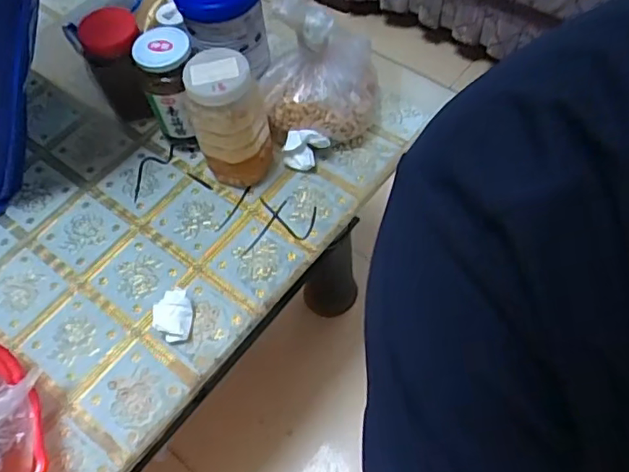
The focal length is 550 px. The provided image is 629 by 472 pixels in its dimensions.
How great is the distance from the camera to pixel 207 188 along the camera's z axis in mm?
712

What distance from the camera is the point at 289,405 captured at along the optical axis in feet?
3.400

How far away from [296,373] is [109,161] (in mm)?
530

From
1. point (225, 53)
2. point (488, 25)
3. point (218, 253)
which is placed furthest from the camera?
point (488, 25)

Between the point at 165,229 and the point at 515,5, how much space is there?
96.3 centimetres

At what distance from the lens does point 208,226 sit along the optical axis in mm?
681

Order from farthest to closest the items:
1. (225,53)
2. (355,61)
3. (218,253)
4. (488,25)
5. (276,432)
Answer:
1. (488,25)
2. (276,432)
3. (355,61)
4. (218,253)
5. (225,53)

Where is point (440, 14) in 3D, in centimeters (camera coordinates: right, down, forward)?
(30.7, -53.7, 134.4)

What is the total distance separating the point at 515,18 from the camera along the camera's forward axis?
1239 millimetres

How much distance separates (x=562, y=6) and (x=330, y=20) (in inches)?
28.94

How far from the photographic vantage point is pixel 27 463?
507 millimetres

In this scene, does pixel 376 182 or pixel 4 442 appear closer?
pixel 4 442

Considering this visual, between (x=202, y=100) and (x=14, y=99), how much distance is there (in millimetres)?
234

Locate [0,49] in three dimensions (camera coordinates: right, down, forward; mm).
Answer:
(-323, -192, 569)

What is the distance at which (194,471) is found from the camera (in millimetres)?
949

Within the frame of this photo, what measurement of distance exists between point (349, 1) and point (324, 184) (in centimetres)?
97.7

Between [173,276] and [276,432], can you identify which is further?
[276,432]

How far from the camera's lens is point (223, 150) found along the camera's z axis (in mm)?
637

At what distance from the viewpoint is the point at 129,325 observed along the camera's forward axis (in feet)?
2.043

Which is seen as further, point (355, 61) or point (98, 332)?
point (355, 61)

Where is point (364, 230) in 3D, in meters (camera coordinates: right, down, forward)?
(0.098, -0.011, 1.081)

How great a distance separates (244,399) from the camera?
100.9cm

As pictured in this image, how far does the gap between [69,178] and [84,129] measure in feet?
0.286
